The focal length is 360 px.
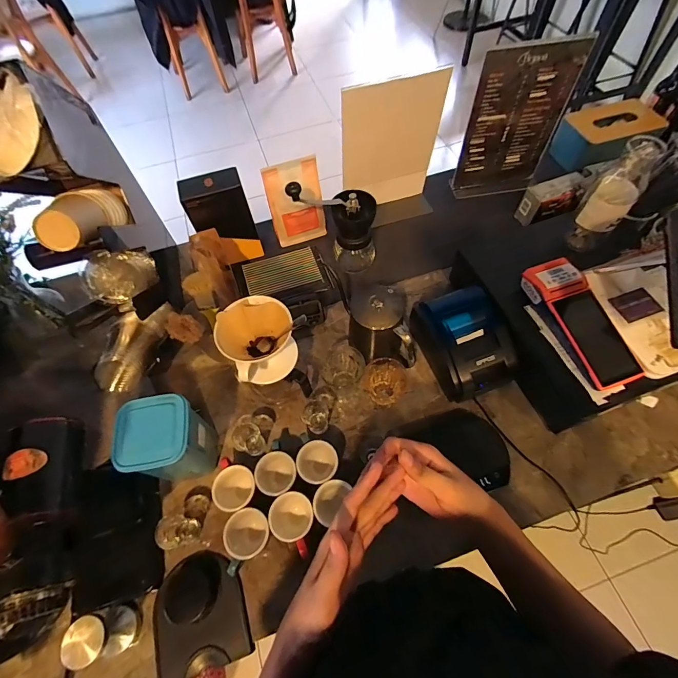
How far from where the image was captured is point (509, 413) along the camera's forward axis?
0.623 meters

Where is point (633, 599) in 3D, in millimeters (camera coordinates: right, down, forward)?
(955, 845, 1171)

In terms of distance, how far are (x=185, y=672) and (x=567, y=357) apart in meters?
0.694

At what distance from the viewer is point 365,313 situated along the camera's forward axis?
591mm

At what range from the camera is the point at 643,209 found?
689 millimetres

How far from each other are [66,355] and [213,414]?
372mm

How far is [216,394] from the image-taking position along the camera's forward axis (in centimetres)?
69.9

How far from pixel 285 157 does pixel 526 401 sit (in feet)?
6.921

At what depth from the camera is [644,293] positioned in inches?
23.14

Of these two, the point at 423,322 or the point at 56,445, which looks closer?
the point at 56,445

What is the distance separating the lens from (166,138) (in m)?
2.409

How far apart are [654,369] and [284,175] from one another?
2.308 feet

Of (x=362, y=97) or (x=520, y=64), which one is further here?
(x=362, y=97)

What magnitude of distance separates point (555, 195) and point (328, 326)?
0.544 m

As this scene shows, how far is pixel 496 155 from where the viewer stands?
827 millimetres

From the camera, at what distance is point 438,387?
657mm

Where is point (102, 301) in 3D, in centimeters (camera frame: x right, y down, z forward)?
(-38.7, -6.1, 59.0)

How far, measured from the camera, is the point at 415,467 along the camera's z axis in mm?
364

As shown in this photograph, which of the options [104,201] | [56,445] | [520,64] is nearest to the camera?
[56,445]

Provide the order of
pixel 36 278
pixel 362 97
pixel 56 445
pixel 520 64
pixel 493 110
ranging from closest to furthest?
1. pixel 56 445
2. pixel 520 64
3. pixel 493 110
4. pixel 36 278
5. pixel 362 97

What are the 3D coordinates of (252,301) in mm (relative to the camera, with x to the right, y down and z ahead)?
(-134, -58, 559)

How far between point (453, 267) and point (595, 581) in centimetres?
116.3
